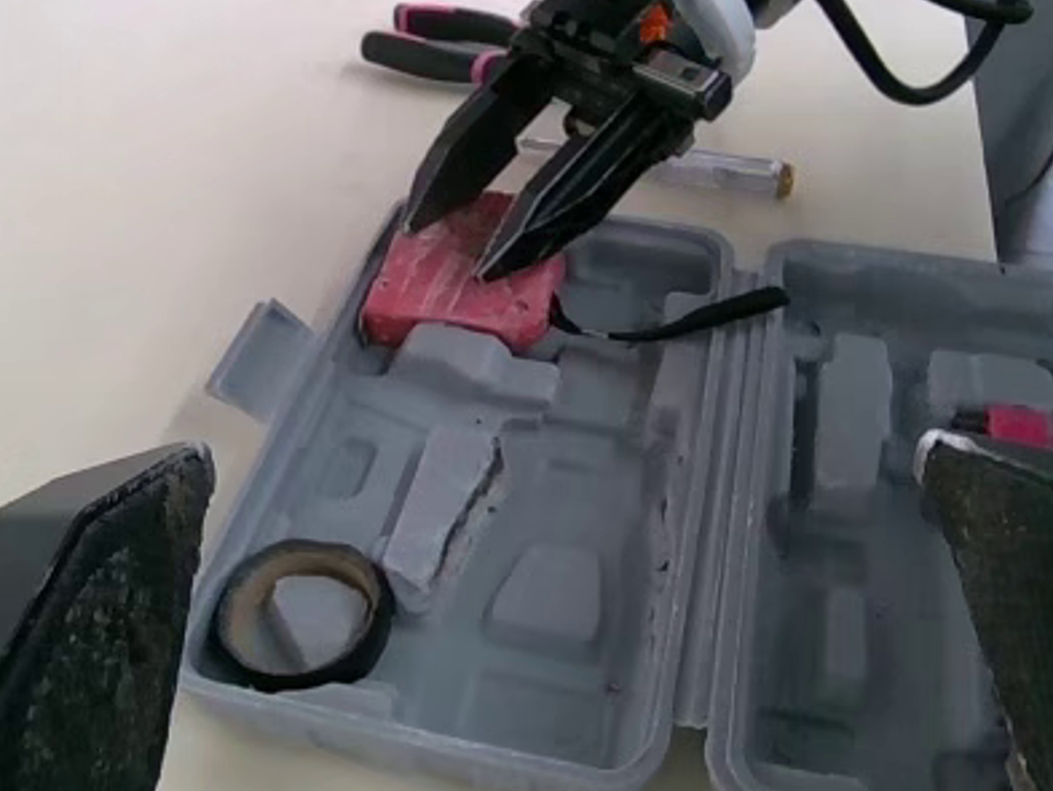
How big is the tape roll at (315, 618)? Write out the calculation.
True span ≈ 4.3 cm
Opposite edges: (213, 618), (392, 618)
Span in the image = 392 - 213 = 179 px
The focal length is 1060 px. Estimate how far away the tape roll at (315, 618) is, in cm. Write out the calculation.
Distance = focal length × true span / span in the image = 1060 × 4.3 / 179 = 25.5 cm
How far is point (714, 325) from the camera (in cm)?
31.5
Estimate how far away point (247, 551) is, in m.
0.266
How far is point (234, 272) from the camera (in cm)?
36.2
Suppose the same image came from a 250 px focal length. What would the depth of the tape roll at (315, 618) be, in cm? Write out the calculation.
Distance = focal length × true span / span in the image = 250 × 4.3 / 179 = 6.0 cm
